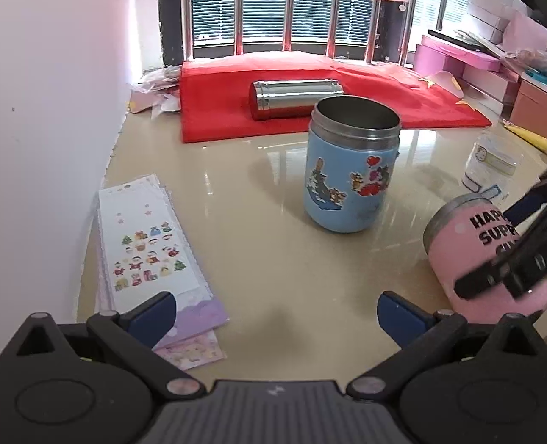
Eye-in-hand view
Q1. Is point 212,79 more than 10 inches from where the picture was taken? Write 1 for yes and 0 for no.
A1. 1

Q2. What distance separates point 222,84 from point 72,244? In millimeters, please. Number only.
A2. 391

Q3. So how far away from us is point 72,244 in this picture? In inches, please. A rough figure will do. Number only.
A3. 10

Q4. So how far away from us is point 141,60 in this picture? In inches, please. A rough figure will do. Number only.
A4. 28

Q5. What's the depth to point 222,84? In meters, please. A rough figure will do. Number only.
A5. 0.52

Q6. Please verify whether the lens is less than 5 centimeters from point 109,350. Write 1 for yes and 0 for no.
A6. 0

